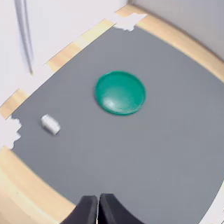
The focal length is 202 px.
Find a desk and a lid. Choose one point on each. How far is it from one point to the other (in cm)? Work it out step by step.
Desk: at (10, 191), depth ≈ 22.7 cm
Lid: at (121, 93), depth ≈ 33.2 cm
Offset in the image plane ≈ 22.5 cm
Depth offset = 33.2 - 22.7 = 10.5 cm
Distance = sqrt(offset in the image plane^2 + depth offset^2) = sqrt(22.5^2 + 10.5^2) = 24.8 cm
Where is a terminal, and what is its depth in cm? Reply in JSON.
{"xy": [50, 125], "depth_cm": 27.6}
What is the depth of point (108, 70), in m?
0.36
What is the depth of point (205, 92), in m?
0.35
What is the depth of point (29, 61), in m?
0.32
